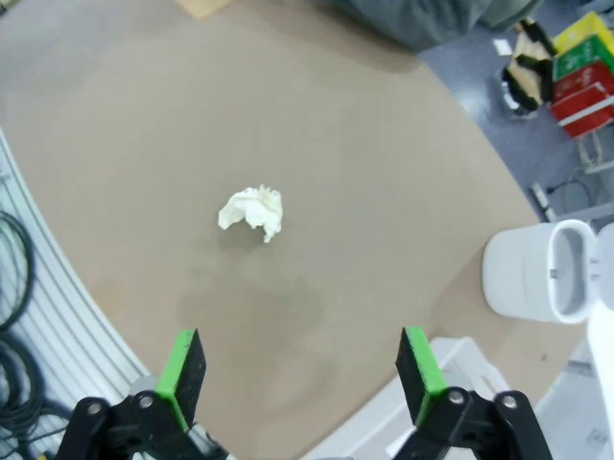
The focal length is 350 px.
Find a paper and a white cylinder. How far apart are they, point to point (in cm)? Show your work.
Paper: at (254, 205), depth: about 38.7 cm
White cylinder: at (535, 273), depth: about 35.9 cm
Difference across the image: about 34.6 cm
Depth difference = 38.7 - 35.9 = 2.8 cm
Distance = sqrt(difference across the image^2 + depth difference^2) = sqrt(34.6^2 + 2.8^2) = 34.7 cm
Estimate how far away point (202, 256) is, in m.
0.40
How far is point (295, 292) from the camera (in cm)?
41.9
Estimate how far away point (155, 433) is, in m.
0.08
